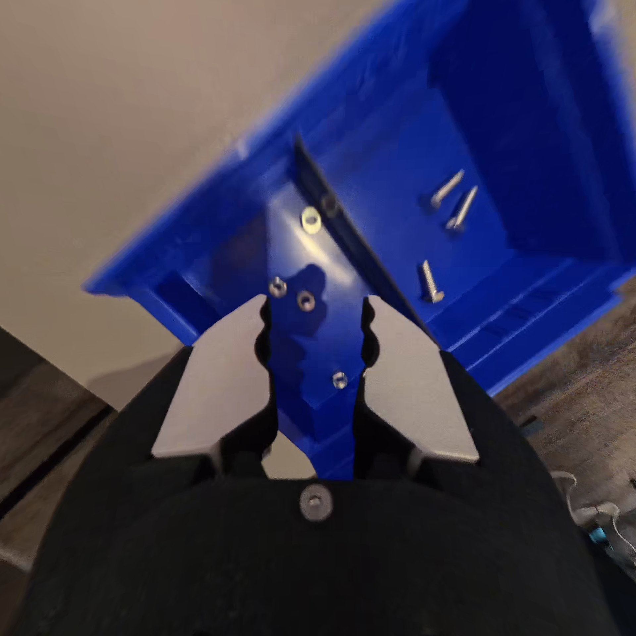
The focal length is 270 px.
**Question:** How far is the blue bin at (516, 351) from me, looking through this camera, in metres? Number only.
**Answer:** 0.194

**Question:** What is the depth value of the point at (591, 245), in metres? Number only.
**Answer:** 0.201

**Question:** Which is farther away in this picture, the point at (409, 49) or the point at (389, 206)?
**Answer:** point at (389, 206)

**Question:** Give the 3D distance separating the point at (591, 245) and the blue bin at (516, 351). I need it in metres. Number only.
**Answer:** 0.100

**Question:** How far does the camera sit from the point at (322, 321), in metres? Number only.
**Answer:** 0.262

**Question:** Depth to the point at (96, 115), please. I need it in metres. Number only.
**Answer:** 0.194

